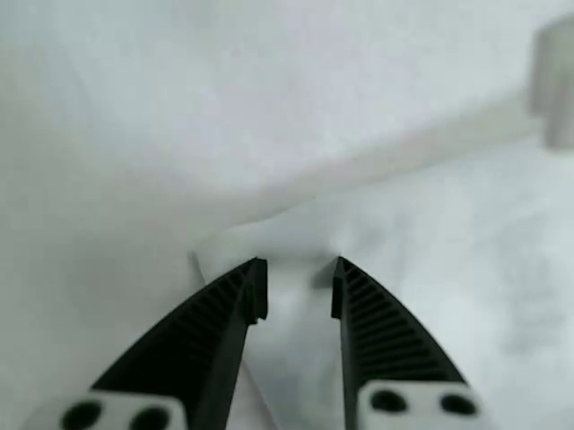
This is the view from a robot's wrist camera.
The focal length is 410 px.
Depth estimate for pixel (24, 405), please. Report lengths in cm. 16.3 cm
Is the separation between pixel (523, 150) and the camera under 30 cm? yes
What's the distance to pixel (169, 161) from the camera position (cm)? 13.4 cm
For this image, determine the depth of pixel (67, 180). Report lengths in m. 0.136 m
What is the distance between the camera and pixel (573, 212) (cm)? 13.4 cm
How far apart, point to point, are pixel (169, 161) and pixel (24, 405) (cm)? 11.9 cm
